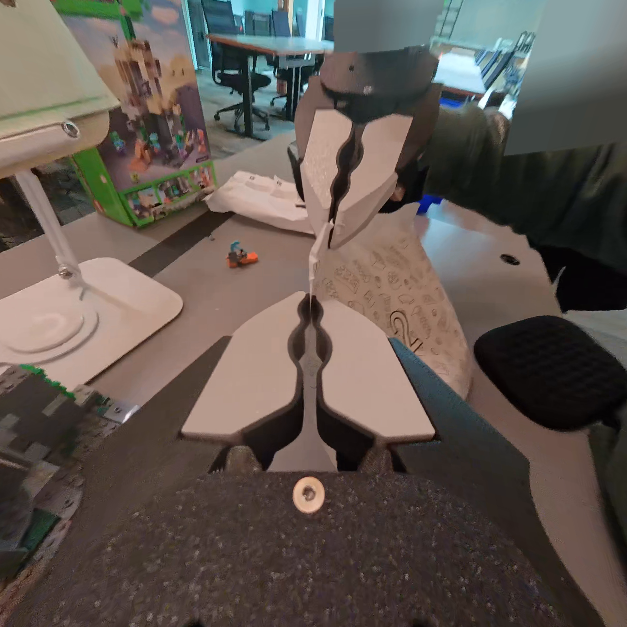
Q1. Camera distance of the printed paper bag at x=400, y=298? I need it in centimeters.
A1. Around 22.1 cm.

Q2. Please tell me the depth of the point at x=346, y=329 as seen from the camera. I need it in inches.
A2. Somewhere near 3.9 in.

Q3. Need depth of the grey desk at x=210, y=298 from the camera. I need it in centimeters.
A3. Roughly 34.3 cm from the viewpoint.

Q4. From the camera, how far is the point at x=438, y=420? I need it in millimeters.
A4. It's roughly 67 mm from the lens.

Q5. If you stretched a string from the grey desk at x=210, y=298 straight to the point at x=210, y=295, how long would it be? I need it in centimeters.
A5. Close to 0.6 cm.

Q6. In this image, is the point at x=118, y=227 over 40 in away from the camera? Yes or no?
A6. No

